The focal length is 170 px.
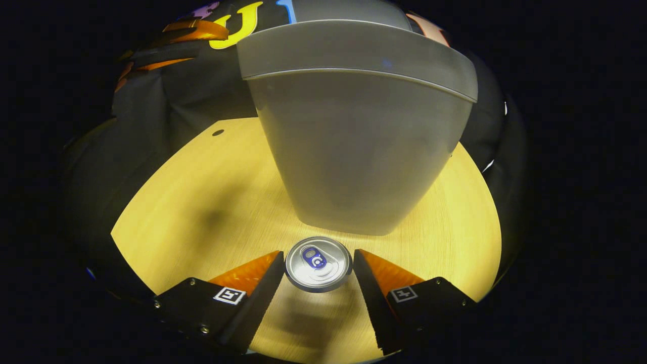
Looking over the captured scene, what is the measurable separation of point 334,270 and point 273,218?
0.165 metres

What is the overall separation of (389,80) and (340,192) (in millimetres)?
121

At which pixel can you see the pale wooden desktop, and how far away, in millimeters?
(212, 202), 282 millimeters

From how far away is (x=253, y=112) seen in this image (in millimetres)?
551

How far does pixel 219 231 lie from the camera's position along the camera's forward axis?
0.238 meters

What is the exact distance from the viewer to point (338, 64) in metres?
0.064

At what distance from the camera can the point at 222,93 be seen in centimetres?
46.2

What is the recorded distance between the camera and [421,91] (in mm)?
63

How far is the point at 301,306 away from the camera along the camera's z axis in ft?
0.524

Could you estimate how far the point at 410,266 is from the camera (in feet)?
0.626

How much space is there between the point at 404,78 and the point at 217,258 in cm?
32.8

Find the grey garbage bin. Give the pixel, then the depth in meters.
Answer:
[354, 151], 0.115 meters

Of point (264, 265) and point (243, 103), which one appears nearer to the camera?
point (264, 265)

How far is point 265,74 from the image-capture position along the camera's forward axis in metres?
0.074

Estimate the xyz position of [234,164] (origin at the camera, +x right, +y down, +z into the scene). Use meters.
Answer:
(-0.216, -0.062, 0.362)

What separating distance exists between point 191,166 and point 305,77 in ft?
1.572

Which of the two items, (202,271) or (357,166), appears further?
(202,271)

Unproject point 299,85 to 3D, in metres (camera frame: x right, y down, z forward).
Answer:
(-0.013, -0.069, 0.080)

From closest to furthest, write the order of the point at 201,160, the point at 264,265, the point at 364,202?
the point at 264,265 → the point at 364,202 → the point at 201,160
